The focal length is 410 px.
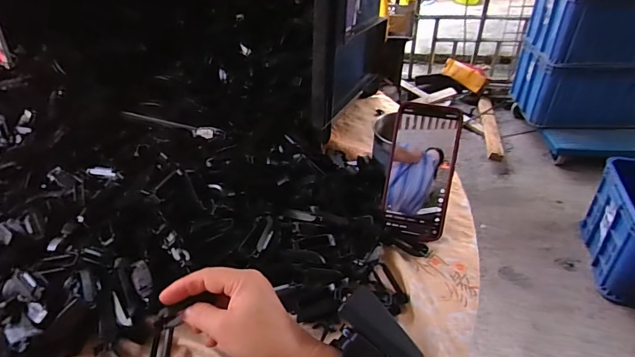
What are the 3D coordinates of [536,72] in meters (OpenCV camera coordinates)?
(1.083, -0.524, 2.052)

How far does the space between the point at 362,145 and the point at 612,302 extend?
1345 mm

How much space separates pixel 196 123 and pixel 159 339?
34.9 centimetres

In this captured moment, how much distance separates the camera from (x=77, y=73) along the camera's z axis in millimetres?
711

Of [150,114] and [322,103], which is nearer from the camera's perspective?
[322,103]

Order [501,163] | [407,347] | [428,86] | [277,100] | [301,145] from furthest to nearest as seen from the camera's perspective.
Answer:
[428,86] > [501,163] > [277,100] > [301,145] > [407,347]

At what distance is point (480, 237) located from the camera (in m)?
1.61

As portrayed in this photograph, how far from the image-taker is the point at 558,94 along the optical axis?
6.121 ft

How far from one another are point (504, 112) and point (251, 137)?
7.868 feet

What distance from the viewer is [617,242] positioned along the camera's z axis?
144.0 centimetres

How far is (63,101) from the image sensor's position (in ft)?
2.23

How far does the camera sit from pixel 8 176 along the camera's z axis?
1.876 feet

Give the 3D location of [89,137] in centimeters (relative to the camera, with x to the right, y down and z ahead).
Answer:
(-36.0, -6.4, 65.5)

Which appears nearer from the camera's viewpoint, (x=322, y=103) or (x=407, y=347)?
(x=407, y=347)

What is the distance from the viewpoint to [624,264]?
54.71 inches

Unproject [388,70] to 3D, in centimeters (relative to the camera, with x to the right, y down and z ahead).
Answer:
(40.0, -60.9, 235.5)

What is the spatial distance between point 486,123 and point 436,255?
2062 mm

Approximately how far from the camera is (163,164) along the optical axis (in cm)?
47.8

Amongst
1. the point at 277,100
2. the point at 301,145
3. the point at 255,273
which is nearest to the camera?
the point at 255,273

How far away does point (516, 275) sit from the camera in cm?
151.5

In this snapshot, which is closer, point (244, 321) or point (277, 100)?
point (244, 321)

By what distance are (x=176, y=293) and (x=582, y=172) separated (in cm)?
209.5

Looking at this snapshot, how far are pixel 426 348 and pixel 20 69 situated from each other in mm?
761
